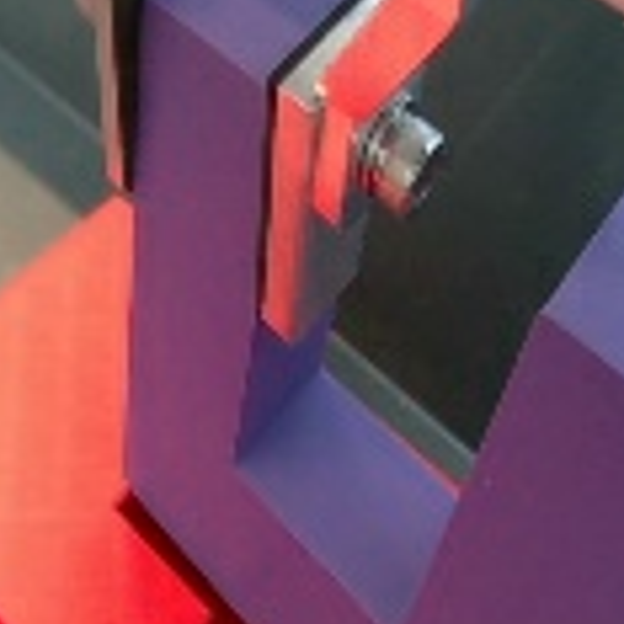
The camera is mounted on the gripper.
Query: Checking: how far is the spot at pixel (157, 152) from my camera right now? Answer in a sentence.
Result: The photo places the spot at pixel (157, 152) at a depth of 14.4 centimeters.
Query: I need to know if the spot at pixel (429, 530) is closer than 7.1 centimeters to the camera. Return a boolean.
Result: False
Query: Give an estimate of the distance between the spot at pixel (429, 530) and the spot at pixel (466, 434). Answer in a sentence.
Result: The 3D distance between the spot at pixel (429, 530) and the spot at pixel (466, 434) comes to 12.7 centimeters.
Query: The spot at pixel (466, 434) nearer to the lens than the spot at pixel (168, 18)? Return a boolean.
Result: False
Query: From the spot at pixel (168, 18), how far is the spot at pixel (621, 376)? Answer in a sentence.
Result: The actual distance between the spot at pixel (168, 18) and the spot at pixel (621, 376) is close to 7.6 centimeters.
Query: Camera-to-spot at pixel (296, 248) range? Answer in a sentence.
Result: The range from the camera to the spot at pixel (296, 248) is 13.3 centimeters.
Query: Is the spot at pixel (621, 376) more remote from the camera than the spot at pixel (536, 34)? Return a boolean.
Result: False
